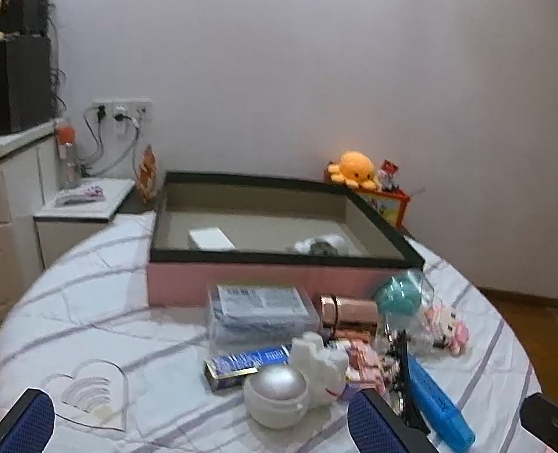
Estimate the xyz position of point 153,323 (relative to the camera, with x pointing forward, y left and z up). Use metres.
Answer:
(0.280, 0.106, -0.082)

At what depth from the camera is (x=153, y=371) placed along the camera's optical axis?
231 mm

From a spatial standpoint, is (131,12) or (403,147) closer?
(131,12)

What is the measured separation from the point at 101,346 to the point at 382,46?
1524 mm

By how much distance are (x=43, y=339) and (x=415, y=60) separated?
1.634 metres

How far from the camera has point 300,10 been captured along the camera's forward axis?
1.247 meters

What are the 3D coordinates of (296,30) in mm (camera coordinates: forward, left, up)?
(1281, -112, 790)

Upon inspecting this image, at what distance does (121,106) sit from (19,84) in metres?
0.440

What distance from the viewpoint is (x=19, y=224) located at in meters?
0.954

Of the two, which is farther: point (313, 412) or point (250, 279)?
point (250, 279)

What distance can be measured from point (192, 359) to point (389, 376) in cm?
15.7

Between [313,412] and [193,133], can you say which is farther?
[193,133]

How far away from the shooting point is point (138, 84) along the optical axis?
1.277 metres

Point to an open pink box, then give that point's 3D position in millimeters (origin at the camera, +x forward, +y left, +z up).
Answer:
(183, 281), at (301, 83, -48)

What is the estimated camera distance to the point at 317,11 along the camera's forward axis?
1256 millimetres

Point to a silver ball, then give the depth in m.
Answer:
(276,391), 0.202 m

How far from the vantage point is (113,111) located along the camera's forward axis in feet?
4.245

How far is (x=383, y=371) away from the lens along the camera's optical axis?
0.259 metres

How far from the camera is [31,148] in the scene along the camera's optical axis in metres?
0.997
